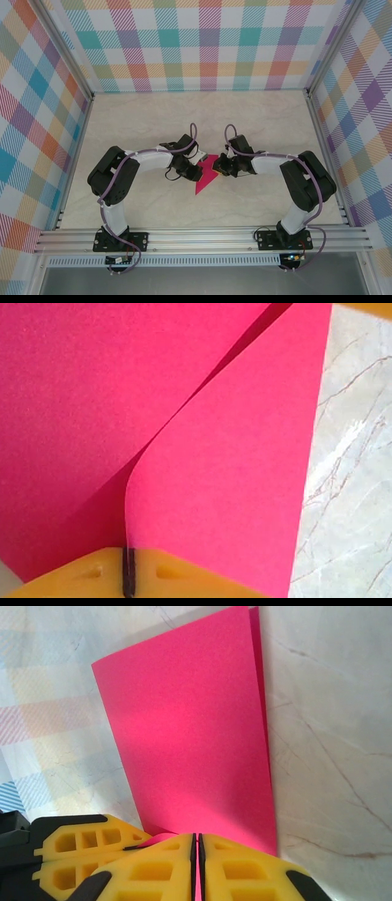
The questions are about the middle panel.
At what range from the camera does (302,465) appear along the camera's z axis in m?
0.118

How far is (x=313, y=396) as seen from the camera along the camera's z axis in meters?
0.115

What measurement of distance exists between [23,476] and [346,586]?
0.099 meters

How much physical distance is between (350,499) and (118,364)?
0.079 metres

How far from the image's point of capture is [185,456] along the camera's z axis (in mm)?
98

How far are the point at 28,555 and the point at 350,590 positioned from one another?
0.095 metres

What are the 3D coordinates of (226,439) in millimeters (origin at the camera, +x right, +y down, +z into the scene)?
(6, -3, 103)

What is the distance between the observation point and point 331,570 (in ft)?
0.438

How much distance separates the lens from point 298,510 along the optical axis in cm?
12.1

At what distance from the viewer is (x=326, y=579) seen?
5.25 inches

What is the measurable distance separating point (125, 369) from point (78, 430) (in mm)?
15

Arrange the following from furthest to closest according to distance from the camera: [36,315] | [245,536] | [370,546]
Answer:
1. [370,546]
2. [245,536]
3. [36,315]

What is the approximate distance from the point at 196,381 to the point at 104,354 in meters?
0.021

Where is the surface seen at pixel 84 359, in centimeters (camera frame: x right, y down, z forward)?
(-2.0, -1.7, 8.0)

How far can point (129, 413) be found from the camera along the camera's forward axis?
8.8 cm

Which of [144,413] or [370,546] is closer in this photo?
[144,413]

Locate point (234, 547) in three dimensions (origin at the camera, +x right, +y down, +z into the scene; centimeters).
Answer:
(0.8, 2.2, 11.1)

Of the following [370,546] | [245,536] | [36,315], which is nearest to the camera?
[36,315]

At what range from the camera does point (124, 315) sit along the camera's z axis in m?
0.083

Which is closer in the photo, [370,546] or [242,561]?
[242,561]

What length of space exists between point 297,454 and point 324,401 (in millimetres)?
15

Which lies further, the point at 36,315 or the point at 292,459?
the point at 292,459

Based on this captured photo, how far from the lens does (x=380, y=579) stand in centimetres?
14.7
